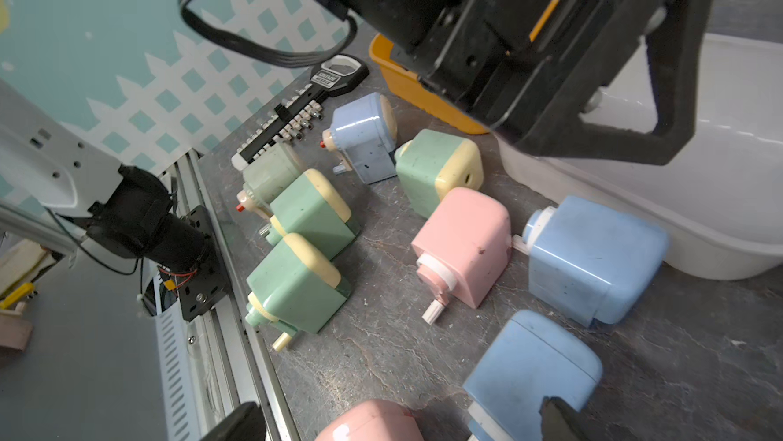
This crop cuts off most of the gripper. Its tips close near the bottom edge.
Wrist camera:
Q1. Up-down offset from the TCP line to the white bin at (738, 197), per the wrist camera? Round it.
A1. up by 0.02 metres

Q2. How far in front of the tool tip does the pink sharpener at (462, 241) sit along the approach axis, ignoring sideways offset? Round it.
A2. 0.14 metres

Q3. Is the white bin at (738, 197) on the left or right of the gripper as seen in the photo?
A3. right

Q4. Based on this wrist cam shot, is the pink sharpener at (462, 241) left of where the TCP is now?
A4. no

